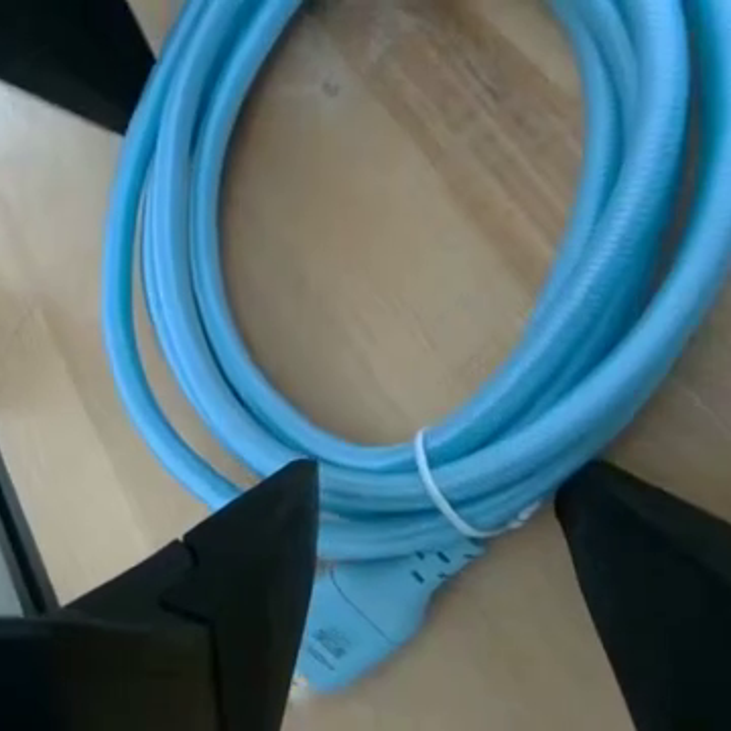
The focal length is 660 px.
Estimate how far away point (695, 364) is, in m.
0.100
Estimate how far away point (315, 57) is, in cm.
14.2
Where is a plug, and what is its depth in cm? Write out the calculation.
Pixel: (370, 597)
Edges: (346, 563), (409, 641)
Span in the image = √((409 − 346)² + (641 − 563)²) = 100 px
Real span ≈ 1.8 cm
Distance = focal length × real span ÷ span in the image = 660 × 1.8 ÷ 100 = 11.9 cm
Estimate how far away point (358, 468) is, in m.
0.116
